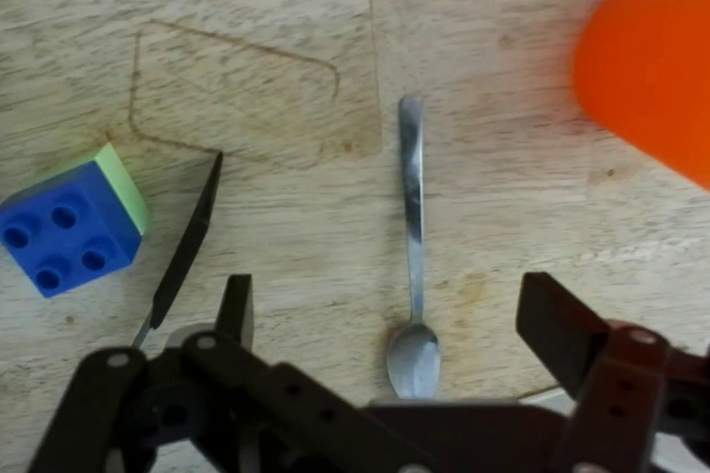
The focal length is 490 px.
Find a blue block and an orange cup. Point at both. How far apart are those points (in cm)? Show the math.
Blue block: at (61, 244), depth ≈ 15.0 cm
Orange cup: at (660, 76), depth ≈ 13.9 cm
Difference in the image plane ≈ 18.0 cm
Depth difference = 15.0 − 13.9 = 1.1 cm
Total distance = √(difference in the image plane² + depth difference²) = √(18.0² + 1.1²) = 18.0 cm
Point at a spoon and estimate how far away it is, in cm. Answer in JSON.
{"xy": [415, 247], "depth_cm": 20.8}
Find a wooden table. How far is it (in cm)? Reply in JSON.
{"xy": [304, 236], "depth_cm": 20.2}
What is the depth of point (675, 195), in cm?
21.3
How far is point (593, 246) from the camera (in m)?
0.219
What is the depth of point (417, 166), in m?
0.193
